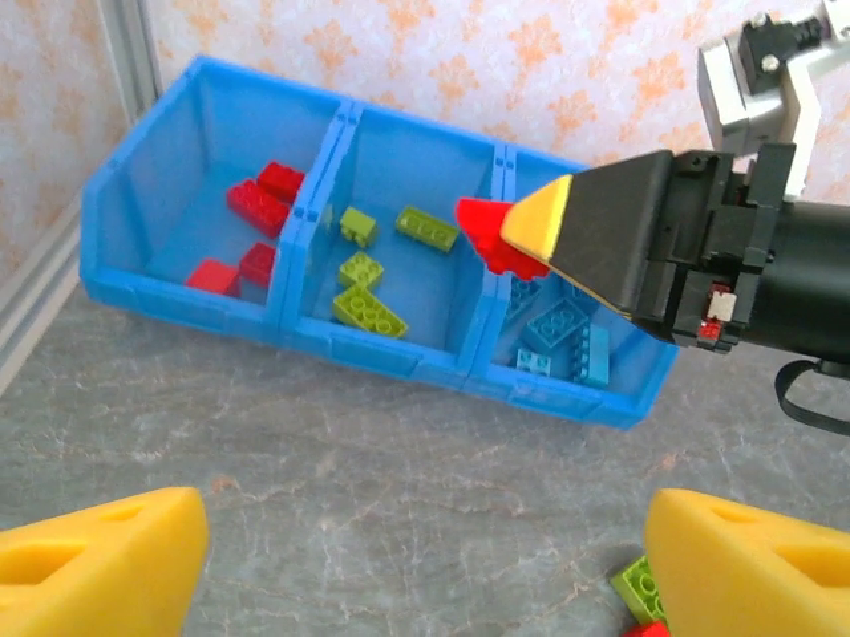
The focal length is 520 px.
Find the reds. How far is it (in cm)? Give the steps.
Position in the image: (259, 199)
Opposite edges: (247, 221), (268, 192)
Size in pixels = √((268 - 247)² + (221 - 192)²) = 36 px
Real size ≈ 3.6 cm
Depth = focal length × real size / size in pixels = 520 × 3.6 / 36 = 52.0 cm
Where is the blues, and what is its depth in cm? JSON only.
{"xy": [565, 332], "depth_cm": 50.8}
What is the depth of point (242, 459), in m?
0.389
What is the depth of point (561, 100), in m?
0.599
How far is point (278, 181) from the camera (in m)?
0.536
